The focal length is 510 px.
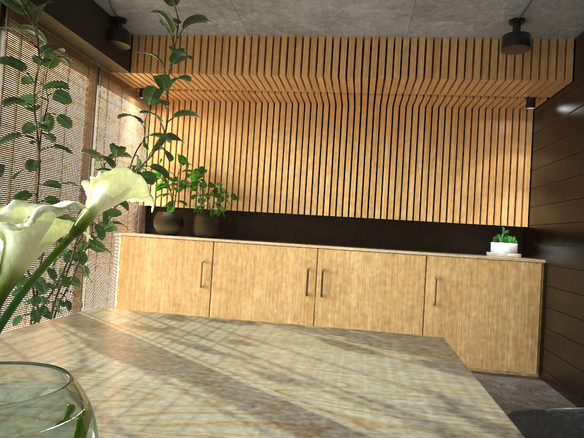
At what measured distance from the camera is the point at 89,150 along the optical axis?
16.4 ft

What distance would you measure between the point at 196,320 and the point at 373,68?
3.69 metres

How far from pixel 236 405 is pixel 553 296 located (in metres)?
4.79

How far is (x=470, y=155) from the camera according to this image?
625 cm

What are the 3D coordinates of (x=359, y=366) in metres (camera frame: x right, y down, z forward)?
(0.24, 0.53, 1.82)

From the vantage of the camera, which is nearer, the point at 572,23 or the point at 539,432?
the point at 539,432

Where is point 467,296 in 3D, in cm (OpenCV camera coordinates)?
(193, 86, 558)

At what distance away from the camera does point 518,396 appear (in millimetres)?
4735

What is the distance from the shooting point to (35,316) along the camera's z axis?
4088mm

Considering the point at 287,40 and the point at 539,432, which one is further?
the point at 287,40

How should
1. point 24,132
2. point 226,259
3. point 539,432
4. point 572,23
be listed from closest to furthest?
point 539,432 < point 24,132 < point 572,23 < point 226,259

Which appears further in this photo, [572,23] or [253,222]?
[253,222]

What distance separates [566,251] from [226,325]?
389 centimetres

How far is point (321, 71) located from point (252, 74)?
75cm

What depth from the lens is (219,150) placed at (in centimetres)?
664

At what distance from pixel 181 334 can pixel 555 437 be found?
57.3 inches

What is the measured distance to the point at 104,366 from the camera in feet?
5.33

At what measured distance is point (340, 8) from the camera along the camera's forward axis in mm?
4686

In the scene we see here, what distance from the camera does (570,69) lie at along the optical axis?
16.5 ft

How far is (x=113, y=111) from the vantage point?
582 centimetres

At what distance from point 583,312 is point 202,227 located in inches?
161

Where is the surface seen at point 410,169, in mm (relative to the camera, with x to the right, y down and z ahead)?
(1474, -615, 6301)

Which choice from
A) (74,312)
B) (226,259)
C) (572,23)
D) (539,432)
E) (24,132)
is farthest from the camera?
(226,259)
